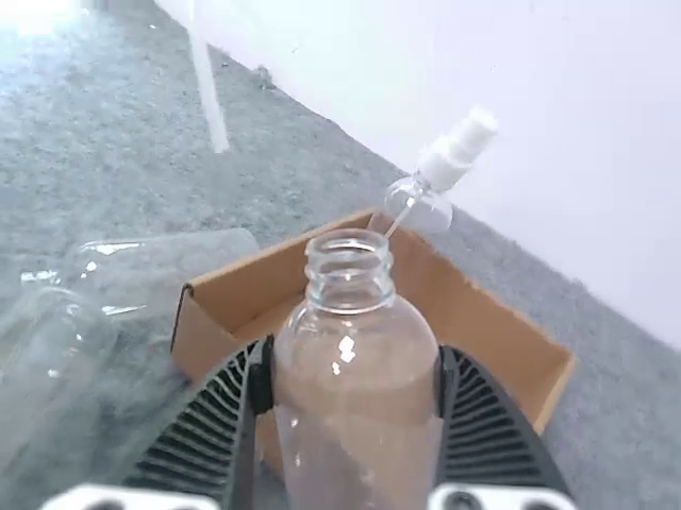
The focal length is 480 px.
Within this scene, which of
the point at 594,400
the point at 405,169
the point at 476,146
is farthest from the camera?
the point at 405,169

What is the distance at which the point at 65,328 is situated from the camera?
0.24 m

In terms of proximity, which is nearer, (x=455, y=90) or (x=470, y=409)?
(x=470, y=409)

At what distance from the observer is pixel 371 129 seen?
20.50 inches

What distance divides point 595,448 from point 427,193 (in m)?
0.20

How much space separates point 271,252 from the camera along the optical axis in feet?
0.83

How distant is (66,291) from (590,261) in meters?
0.42

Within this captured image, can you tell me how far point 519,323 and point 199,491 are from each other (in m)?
0.25

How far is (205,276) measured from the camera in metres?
0.22

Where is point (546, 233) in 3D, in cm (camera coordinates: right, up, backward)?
(18.8, 2.1, -46.1)

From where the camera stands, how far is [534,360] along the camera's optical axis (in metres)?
0.29

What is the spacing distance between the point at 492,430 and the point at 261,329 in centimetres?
20.0

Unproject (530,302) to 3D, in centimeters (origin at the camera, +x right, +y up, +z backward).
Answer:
(15.4, -4.0, -41.1)

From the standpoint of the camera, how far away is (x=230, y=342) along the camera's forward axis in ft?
0.68

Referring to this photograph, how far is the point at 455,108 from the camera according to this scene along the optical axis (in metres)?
0.47

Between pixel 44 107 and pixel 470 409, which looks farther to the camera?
pixel 44 107

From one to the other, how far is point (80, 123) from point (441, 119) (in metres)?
0.32

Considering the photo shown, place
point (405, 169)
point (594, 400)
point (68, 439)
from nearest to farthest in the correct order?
1. point (68, 439)
2. point (594, 400)
3. point (405, 169)

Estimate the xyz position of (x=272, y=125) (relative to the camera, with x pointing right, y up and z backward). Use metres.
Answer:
(-0.078, 0.131, -0.485)

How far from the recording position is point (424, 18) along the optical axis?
1.475ft

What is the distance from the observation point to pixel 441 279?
30.9 centimetres

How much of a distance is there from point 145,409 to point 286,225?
178 millimetres

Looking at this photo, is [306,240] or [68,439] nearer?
[68,439]
